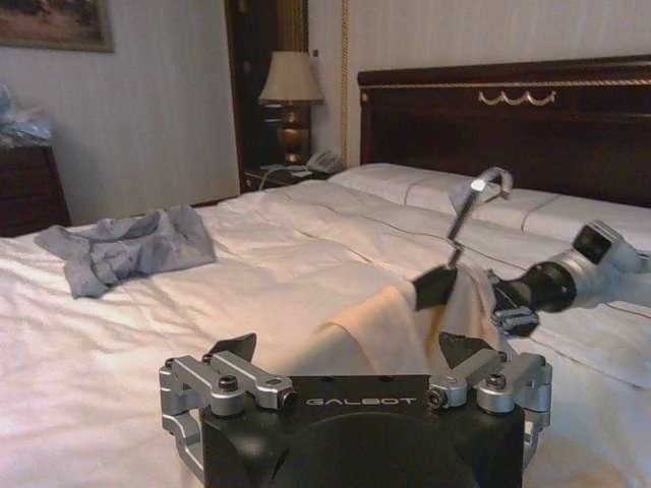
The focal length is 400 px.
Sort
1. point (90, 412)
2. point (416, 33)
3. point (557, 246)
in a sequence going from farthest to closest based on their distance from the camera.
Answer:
point (416, 33) → point (557, 246) → point (90, 412)

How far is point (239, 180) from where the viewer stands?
157.29 inches

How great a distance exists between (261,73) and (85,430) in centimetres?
350.0

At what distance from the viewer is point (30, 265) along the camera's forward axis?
3.864 feet

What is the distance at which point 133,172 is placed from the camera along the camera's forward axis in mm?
3380

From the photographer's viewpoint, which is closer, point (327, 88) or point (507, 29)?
point (507, 29)

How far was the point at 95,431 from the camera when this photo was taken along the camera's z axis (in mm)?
602

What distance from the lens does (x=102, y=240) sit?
116.6cm

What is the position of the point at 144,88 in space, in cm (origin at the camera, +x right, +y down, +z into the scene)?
(-149.8, -131.6, 326.2)

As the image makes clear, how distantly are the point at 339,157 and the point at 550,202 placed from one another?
142.8 centimetres

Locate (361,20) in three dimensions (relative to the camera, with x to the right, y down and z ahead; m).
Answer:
(0.203, -1.367, 2.381)

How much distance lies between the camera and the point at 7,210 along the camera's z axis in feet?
8.177

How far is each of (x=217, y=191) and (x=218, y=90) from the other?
92.8 centimetres

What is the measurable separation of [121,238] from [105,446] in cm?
74.3

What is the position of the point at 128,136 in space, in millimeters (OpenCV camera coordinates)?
(-1639, -928, 3279)

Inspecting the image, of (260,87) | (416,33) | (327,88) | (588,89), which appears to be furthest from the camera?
(260,87)

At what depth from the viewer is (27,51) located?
2734mm

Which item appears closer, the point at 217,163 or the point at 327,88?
the point at 327,88

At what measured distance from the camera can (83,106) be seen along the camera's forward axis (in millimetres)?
3027

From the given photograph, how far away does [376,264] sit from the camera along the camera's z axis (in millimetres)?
1161

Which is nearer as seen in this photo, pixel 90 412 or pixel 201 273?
pixel 90 412

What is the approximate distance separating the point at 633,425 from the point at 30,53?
3.684 meters

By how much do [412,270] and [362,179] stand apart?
1.070 metres
